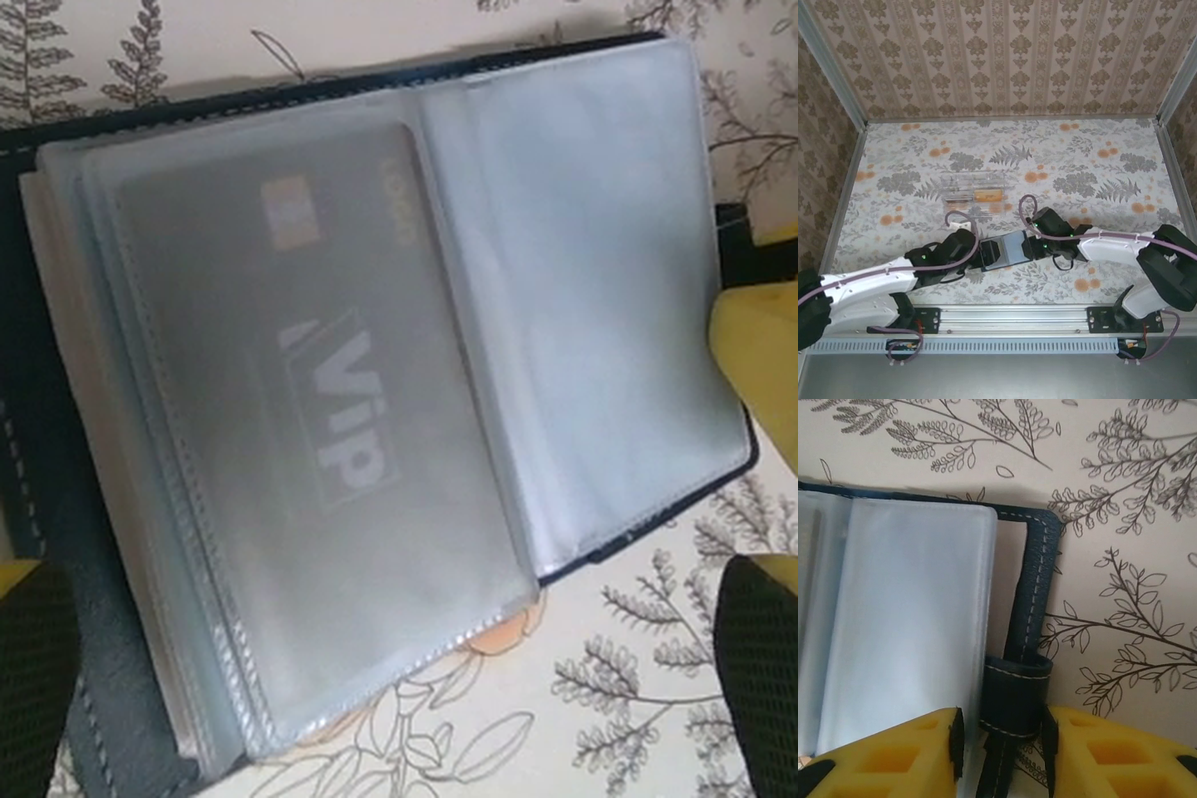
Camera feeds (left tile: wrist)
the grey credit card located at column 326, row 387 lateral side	left
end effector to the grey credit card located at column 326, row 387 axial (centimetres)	5.1
